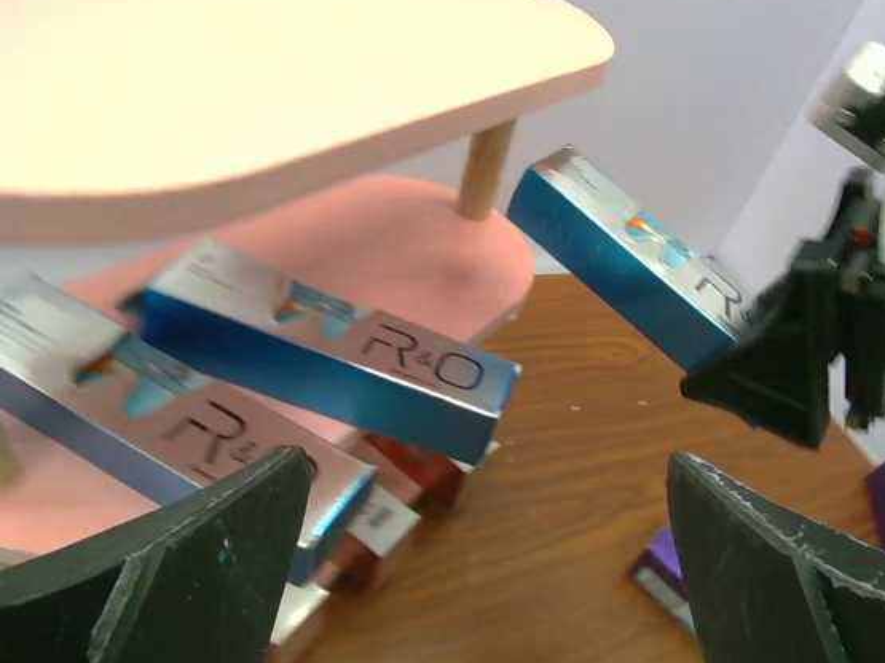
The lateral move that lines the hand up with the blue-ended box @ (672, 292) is 3.4 inches right.
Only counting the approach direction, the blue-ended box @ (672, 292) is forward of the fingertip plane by 6.3 inches.
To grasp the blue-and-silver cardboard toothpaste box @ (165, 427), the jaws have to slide left.
